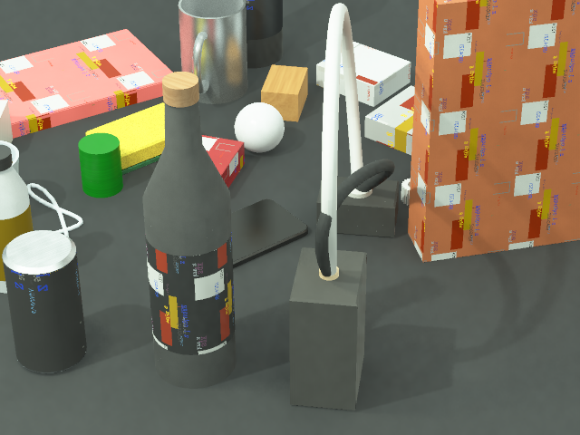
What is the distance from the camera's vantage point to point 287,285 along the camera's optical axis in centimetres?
148.8

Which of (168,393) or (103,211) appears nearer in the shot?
(168,393)

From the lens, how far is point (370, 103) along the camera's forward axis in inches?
70.02

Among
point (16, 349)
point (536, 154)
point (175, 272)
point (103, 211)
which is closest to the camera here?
point (175, 272)

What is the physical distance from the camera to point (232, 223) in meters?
1.564

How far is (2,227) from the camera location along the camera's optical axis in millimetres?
1435

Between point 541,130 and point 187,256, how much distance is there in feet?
1.313

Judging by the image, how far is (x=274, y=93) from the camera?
173.5 cm

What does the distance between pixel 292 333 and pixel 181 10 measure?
0.581 metres

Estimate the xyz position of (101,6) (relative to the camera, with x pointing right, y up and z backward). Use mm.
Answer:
(-254, 284, -2003)

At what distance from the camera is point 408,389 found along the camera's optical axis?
1.357 meters

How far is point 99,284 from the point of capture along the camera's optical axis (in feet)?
4.893

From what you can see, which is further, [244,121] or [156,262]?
[244,121]

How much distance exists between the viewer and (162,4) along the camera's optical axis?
2009 mm

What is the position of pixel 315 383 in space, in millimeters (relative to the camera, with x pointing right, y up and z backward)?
(23, -148, -1320)

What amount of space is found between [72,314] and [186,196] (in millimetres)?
184

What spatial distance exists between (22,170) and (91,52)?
0.823 feet
